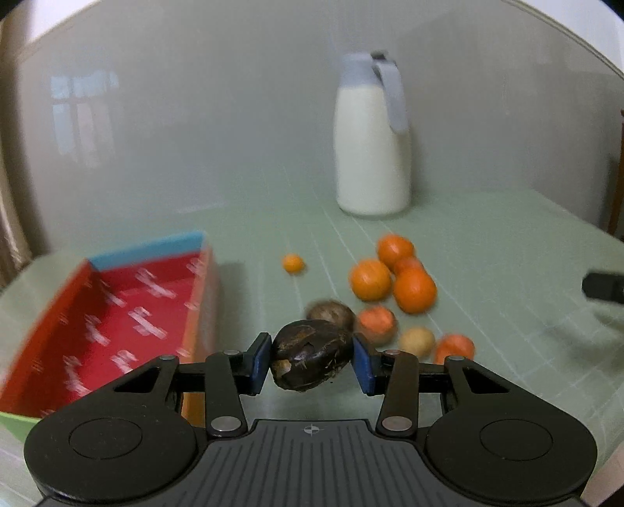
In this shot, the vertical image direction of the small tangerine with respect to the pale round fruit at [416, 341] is up.
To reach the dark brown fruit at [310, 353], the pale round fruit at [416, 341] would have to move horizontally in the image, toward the left.
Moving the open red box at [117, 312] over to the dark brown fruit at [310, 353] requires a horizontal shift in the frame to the right.
